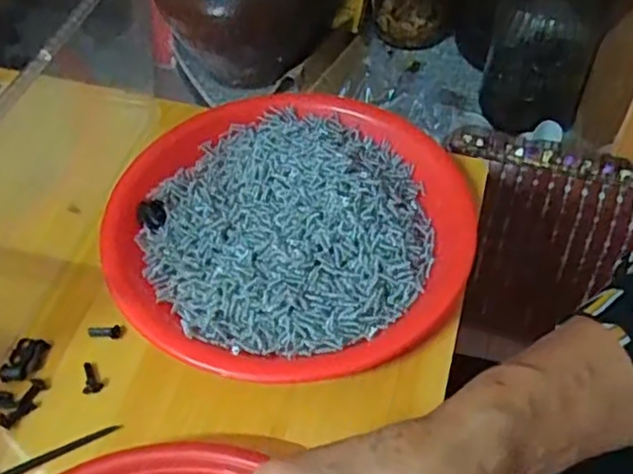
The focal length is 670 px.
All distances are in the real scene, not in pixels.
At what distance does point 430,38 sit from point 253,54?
399mm

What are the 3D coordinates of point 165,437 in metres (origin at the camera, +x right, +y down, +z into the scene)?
(-0.081, 0.107, 0.358)

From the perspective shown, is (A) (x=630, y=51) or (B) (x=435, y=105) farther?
(B) (x=435, y=105)

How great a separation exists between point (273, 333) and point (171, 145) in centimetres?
17.0

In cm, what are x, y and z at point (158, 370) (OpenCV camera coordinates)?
(-9.0, 7.6, 37.9)

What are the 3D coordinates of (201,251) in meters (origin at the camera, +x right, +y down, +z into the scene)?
(-0.071, 0.009, 0.413)

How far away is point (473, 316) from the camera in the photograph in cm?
92.0

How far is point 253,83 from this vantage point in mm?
1163

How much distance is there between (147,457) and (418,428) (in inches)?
5.91

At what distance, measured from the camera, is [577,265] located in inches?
34.01

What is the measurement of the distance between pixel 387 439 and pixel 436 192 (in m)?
0.238

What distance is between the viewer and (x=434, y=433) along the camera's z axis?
0.239m

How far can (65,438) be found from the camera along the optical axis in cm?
35.7

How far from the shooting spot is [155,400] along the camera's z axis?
0.369m

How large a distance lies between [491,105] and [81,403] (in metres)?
0.941

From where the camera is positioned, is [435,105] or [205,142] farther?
[435,105]

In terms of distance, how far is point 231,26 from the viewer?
104.2cm

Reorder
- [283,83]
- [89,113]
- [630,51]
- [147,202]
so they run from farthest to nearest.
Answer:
[283,83], [630,51], [89,113], [147,202]

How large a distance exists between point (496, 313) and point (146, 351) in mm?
636

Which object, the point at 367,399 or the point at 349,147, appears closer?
the point at 367,399

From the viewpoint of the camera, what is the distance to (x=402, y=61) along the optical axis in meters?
1.231

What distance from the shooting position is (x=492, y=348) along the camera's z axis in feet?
2.934

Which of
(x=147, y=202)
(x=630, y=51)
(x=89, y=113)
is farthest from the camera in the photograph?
(x=630, y=51)
